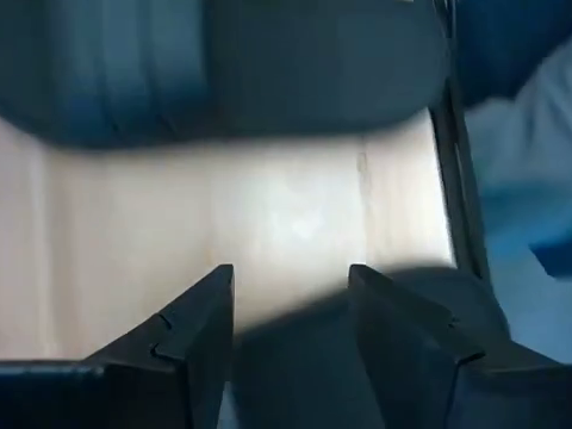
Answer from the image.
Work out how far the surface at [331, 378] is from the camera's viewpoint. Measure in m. About 0.198 m
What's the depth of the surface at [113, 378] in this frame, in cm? About 3.4 cm
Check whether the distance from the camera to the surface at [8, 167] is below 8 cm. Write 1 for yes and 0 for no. 0
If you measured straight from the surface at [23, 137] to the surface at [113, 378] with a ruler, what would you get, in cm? About 22.0 cm
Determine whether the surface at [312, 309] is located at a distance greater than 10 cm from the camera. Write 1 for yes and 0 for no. 1
